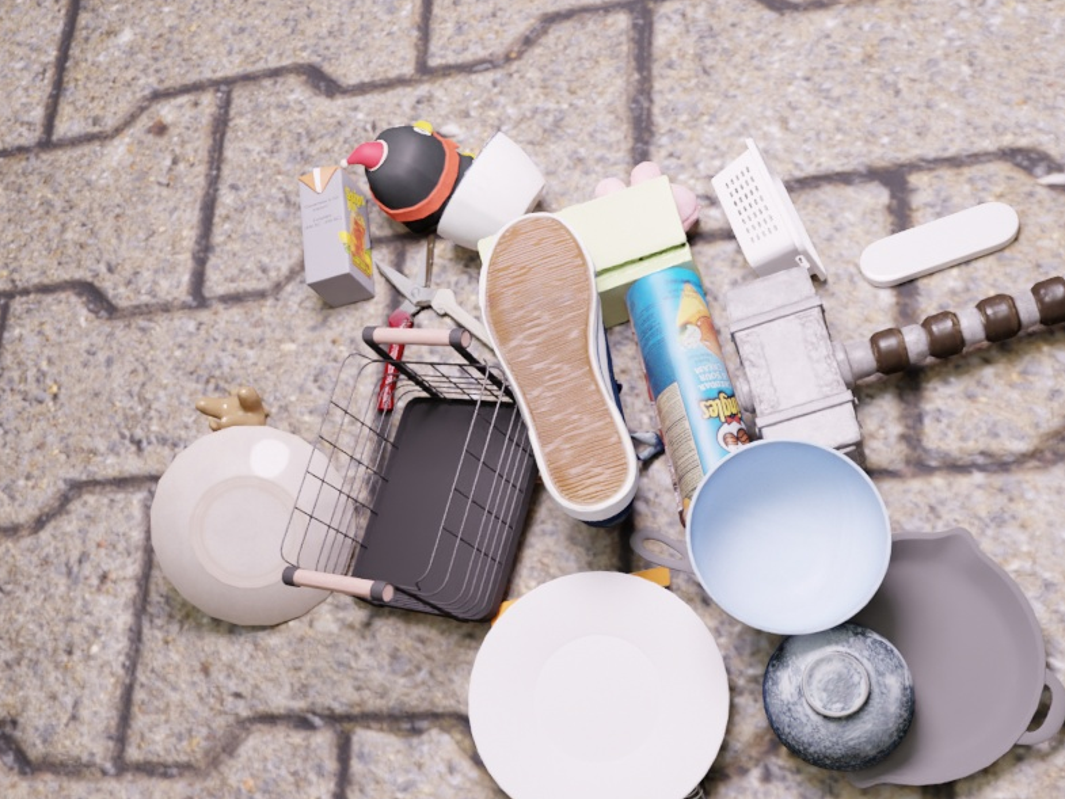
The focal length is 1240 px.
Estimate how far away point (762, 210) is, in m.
1.091
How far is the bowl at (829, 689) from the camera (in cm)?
92.7
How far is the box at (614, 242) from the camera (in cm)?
113.3
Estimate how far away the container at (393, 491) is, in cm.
109.0
